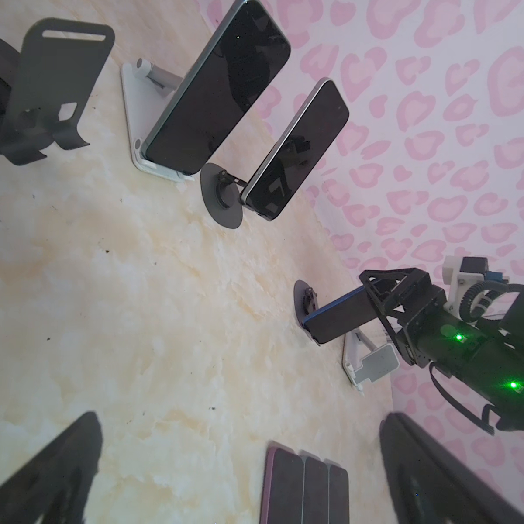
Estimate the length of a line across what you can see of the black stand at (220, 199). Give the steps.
Physical size ≈ 7.0 cm
Endpoints: (218, 223), (224, 169)
Apparent size = √((224 - 218)² + (223 - 169)²) = 54 px
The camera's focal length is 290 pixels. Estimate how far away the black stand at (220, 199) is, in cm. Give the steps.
Distance from the camera = focal length × physical size / apparent size = 290 × 7.0 / 54 = 37.6 cm
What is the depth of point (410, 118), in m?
0.535
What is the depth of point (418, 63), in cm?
47.9
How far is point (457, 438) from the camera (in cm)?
73.5
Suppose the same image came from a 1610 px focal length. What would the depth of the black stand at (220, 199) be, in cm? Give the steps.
Distance from the camera = focal length × physical size / apparent size = 1610 × 7.0 / 54 = 208.7 cm
